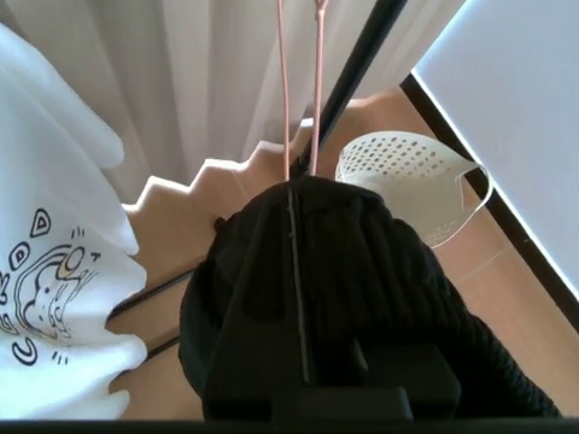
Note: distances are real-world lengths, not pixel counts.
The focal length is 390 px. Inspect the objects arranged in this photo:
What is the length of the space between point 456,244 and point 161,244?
1103 mm

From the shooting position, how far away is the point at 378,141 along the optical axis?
1269 mm

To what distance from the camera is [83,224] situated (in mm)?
515

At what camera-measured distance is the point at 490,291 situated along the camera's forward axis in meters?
1.50

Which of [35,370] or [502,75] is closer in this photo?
[35,370]

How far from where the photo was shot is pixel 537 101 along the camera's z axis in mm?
1265

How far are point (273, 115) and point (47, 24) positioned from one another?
771 millimetres

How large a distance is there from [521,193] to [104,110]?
140.6cm

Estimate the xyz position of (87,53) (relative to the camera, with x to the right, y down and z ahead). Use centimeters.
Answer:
(-34.2, -27.7, 65.1)

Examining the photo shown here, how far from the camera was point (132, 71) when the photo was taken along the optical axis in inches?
29.58

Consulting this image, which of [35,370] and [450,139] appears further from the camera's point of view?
[450,139]

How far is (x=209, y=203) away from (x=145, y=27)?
0.77 meters

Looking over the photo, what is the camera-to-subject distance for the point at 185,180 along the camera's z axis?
4.332 feet

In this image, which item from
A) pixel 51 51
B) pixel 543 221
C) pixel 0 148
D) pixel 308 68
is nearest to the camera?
pixel 0 148

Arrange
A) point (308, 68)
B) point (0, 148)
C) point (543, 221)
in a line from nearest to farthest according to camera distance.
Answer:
1. point (0, 148)
2. point (308, 68)
3. point (543, 221)

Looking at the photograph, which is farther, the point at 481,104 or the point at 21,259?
the point at 481,104

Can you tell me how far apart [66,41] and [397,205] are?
1182 mm

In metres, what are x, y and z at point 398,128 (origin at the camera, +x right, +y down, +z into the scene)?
(0.454, -0.371, 1.659)

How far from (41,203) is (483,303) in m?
1.49

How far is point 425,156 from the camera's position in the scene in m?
1.32

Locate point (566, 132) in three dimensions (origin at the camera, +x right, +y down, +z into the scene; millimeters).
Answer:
(853, -263, 1232)

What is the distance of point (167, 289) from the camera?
125.7cm

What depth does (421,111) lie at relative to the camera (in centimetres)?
169.6
